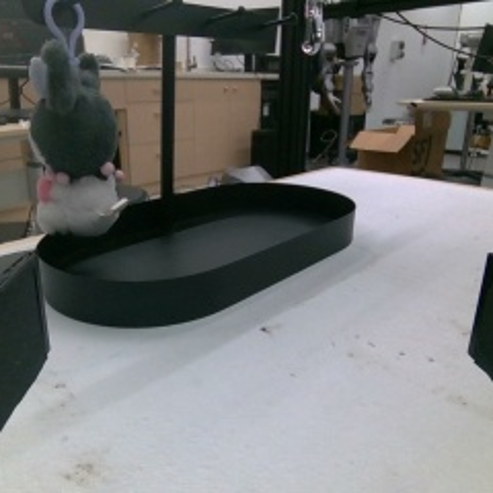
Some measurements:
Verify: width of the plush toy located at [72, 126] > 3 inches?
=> no
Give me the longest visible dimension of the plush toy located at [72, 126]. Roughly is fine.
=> Best guess, 12 centimeters.
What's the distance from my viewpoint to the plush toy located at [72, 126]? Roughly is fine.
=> The camera is 29 centimeters from the plush toy located at [72, 126].
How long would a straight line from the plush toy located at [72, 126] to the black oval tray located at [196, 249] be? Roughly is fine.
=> Around 15 centimeters, point to point.
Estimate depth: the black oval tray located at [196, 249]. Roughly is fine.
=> The depth is 38 centimeters.
